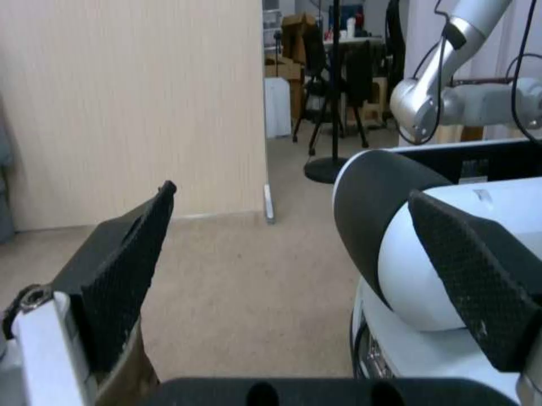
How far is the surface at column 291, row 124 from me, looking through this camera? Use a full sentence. The surface at column 291, row 124 sits 295 centimeters from the camera.
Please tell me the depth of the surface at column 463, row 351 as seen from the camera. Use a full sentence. The surface at column 463, row 351 lies at roughly 35 centimeters from the camera.
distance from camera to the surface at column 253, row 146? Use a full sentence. The distance between the lens and the surface at column 253, row 146 is 127 centimeters.
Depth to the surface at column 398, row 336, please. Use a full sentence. The surface at column 398, row 336 lies at roughly 42 centimeters from the camera.
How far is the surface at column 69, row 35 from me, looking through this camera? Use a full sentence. The camera's distance to the surface at column 69, row 35 comes out to 110 centimeters.
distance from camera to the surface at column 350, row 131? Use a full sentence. The camera is separated from the surface at column 350, row 131 by 271 centimeters.
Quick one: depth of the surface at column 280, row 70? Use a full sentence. In camera coordinates, the surface at column 280, row 70 has a depth of 333 centimeters.
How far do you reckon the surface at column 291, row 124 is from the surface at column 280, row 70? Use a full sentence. The segment joining the surface at column 291, row 124 and the surface at column 280, row 70 has a length of 70 centimeters.
